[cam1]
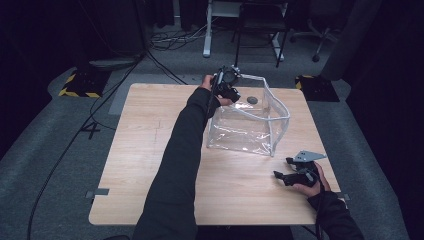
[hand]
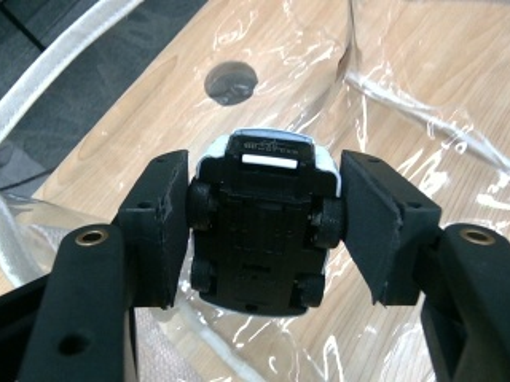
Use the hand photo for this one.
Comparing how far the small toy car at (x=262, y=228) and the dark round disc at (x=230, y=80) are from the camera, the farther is the dark round disc.
